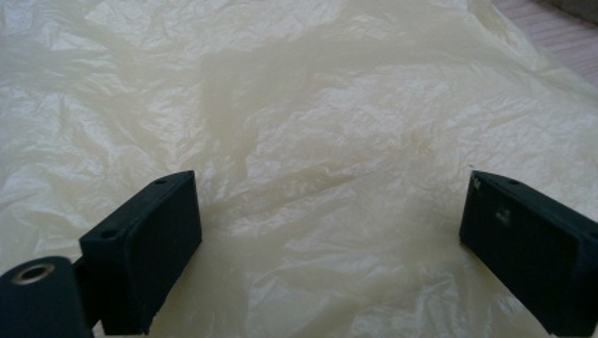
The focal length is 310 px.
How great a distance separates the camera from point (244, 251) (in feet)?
0.321

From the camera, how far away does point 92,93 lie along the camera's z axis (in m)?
0.127

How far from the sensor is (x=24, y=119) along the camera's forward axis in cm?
12.2

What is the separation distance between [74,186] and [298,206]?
80 millimetres

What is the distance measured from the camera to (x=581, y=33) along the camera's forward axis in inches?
5.57

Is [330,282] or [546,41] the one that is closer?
[330,282]

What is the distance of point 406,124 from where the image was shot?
0.390ft

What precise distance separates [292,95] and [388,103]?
3.9cm

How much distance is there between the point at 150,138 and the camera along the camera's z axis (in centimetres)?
11.7

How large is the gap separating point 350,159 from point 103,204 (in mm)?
88

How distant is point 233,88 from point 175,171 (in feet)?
0.139

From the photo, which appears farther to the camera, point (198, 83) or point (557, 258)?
point (198, 83)

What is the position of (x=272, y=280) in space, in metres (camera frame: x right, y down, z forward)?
(-0.008, 0.034, 0.094)

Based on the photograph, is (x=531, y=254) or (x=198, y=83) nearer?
(x=531, y=254)

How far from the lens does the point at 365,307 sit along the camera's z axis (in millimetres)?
90

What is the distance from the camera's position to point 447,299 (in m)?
0.091

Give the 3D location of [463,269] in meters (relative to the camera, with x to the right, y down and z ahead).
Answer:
(0.051, 0.031, 0.095)
